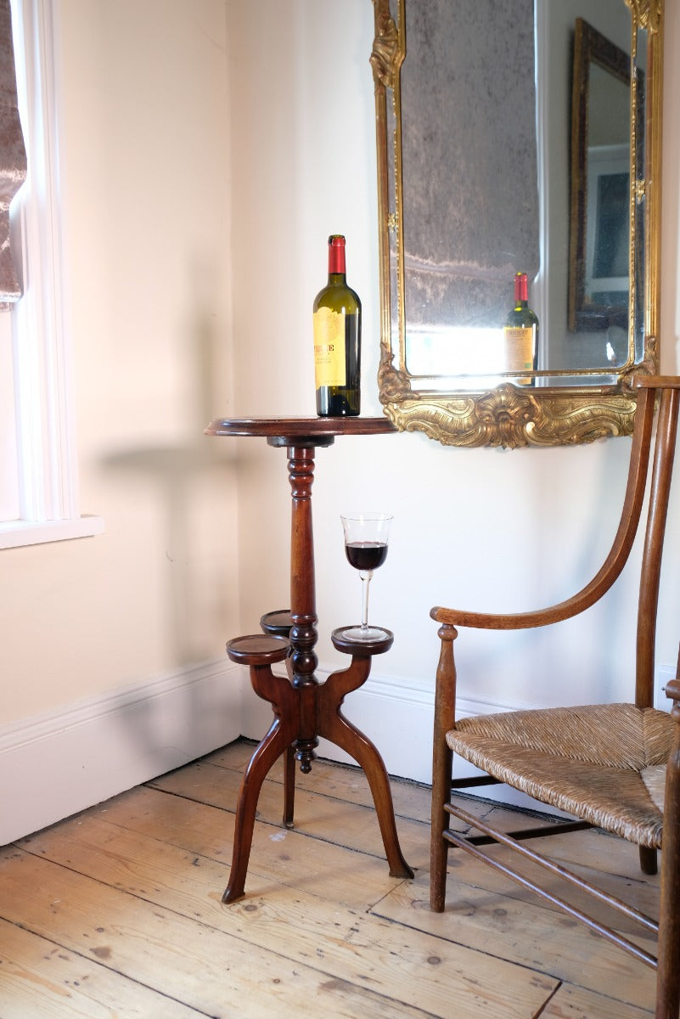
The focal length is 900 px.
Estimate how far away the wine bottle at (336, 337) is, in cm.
180.1
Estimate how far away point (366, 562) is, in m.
1.775
